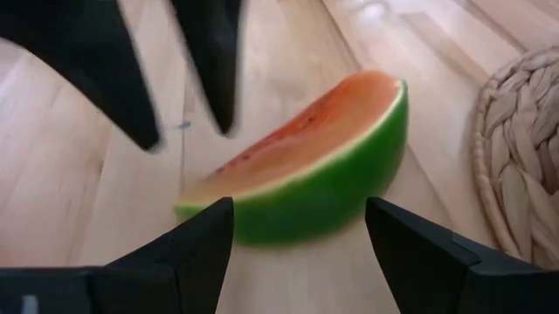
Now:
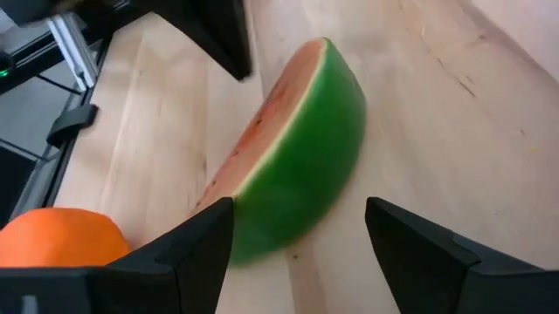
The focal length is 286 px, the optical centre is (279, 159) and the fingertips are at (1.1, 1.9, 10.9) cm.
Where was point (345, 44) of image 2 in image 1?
[269, 83]
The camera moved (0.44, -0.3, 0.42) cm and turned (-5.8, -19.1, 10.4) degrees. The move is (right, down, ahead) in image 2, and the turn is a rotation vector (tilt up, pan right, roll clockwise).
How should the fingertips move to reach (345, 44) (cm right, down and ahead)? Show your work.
Match in image 1: (269, 83)
Lens distortion: small
Without the rotation = (269, 83) rotated by (5.8, 19.1, -10.4) degrees = (350, 42)
Parallax in x = 350 - 345 = 5 px, too small to triangulate
Depth by eye ≈ 19.5 cm
Right of the camera = (x - centre x) * depth / focal length = (345 - 279) * 19.5 / 286 = 4.5 cm
Down from the camera = (y - centre y) * depth / focal length = (44 - 159) * 19.5 / 286 = -7.8 cm
Offset = (right, down, depth) - fingertips = (4.5, -7.8, 19.5) - (1.1, 1.9, 10.9) = (3.4, -9.7, 8.6) cm
Would closing now pinch that exact spot? no
